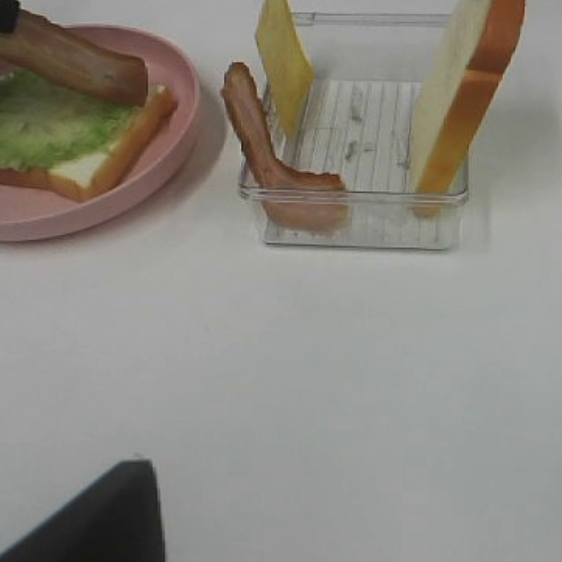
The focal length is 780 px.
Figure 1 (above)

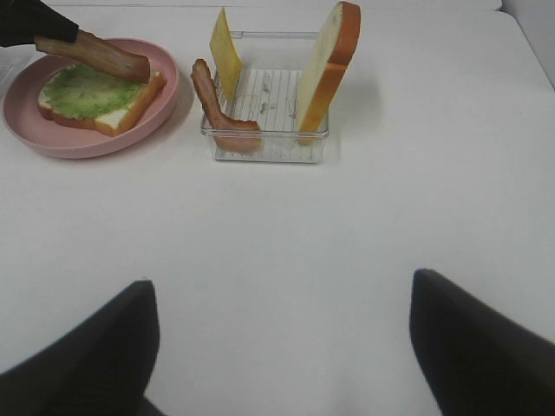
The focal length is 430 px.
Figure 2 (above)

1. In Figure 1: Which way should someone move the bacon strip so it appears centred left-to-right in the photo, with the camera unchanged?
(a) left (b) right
b
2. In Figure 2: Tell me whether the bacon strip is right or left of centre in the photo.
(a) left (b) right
a
